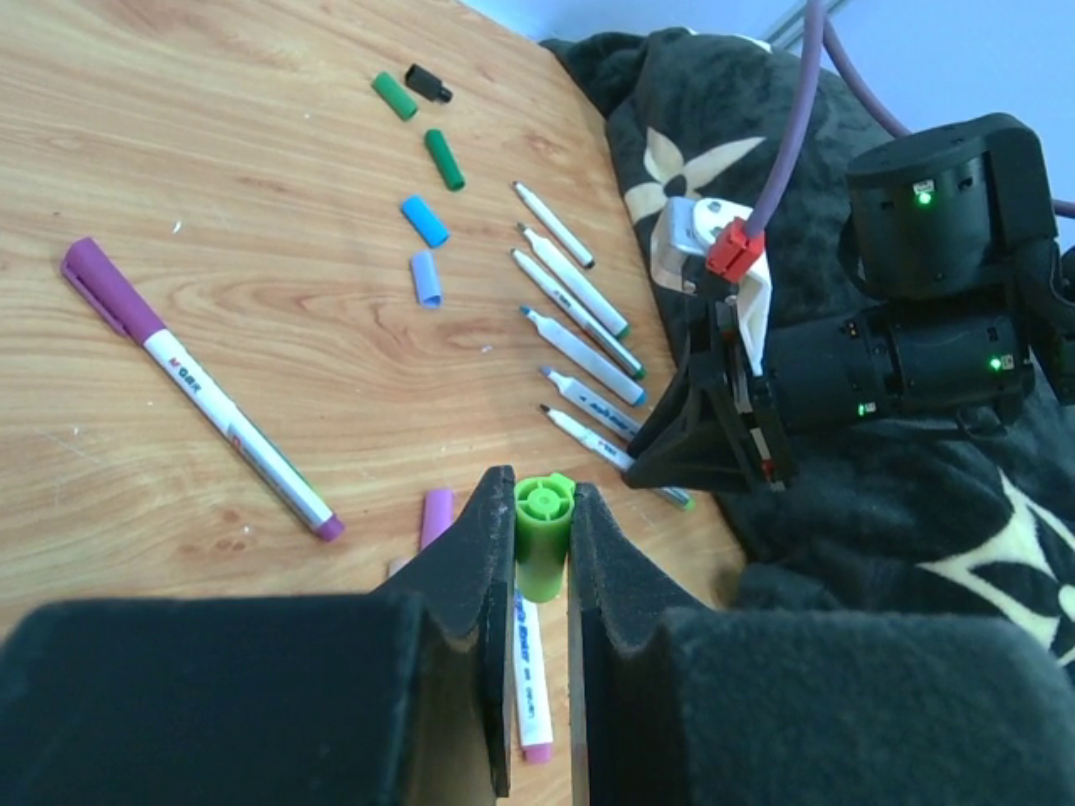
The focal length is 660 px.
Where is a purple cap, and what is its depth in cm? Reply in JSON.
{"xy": [88, 267], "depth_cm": 23.1}
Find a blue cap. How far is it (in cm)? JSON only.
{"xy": [424, 267], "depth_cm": 35.9}
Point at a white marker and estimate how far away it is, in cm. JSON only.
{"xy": [550, 328], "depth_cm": 41.8}
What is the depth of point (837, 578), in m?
0.390
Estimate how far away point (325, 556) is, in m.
0.254
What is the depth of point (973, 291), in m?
0.282
